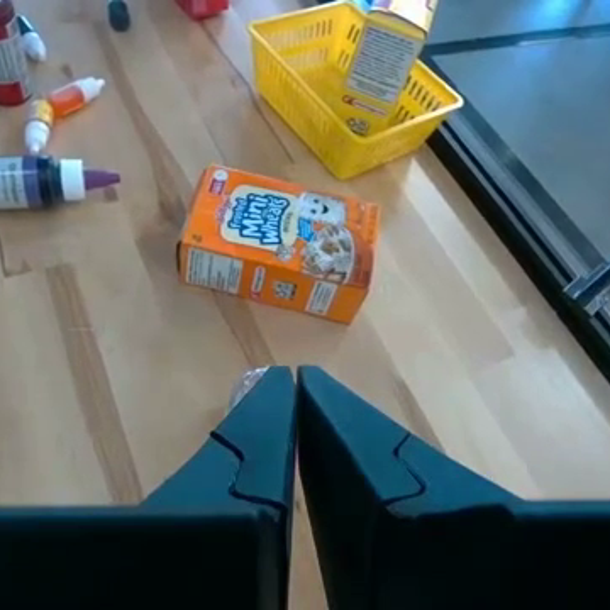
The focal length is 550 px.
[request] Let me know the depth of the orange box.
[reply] The orange box appears at a camera distance of 344 mm.
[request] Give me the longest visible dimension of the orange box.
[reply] From one end to the other, the orange box is roughly 120 mm.
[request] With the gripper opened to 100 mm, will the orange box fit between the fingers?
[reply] Yes.
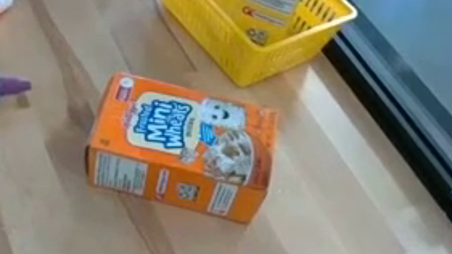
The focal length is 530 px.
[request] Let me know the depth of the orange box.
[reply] The orange box appears at a camera distance of 344 mm.
